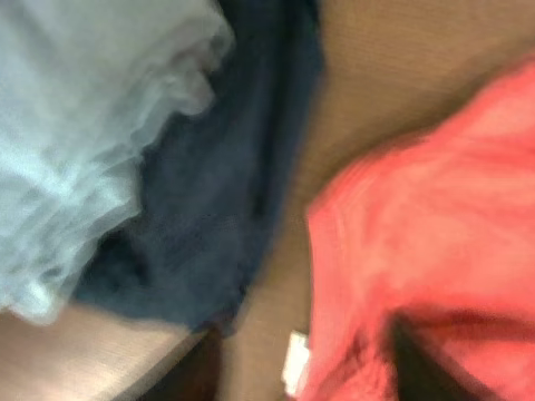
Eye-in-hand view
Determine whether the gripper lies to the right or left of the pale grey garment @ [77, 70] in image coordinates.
right
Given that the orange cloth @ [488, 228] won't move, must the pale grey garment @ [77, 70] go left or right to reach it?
right
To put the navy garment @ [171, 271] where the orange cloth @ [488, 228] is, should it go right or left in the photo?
right
